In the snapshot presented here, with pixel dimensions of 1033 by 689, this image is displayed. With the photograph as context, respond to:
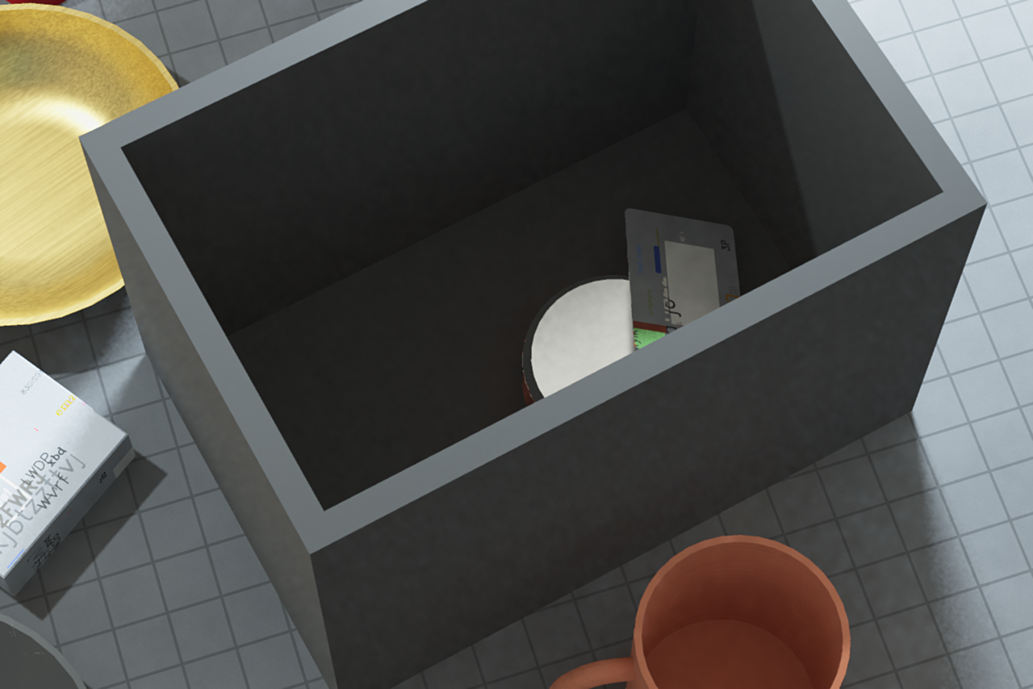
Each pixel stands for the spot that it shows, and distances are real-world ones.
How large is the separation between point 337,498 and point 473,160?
0.17m

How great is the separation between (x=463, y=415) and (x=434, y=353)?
0.111 feet

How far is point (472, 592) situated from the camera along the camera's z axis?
1.17 m

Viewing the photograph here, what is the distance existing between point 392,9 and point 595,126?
0.696ft

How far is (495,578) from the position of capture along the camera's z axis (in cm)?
116.7

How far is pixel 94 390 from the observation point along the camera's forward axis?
4.211 feet

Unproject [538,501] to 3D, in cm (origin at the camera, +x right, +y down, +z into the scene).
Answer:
(0.9, 6.3, 110.7)

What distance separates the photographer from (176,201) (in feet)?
3.77

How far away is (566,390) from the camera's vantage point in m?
1.05

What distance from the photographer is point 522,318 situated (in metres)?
1.29

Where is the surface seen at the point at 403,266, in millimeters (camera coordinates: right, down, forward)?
(-54, -37, 1306)

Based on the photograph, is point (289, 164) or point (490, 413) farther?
point (490, 413)

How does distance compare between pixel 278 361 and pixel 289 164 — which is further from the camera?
pixel 278 361

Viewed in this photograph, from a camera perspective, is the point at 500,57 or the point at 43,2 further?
the point at 43,2

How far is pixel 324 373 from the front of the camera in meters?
1.28

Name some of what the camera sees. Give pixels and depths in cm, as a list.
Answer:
- box [48,466]: 123.8 cm

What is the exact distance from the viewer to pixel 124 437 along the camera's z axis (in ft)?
4.08

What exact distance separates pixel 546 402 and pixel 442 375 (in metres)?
0.24
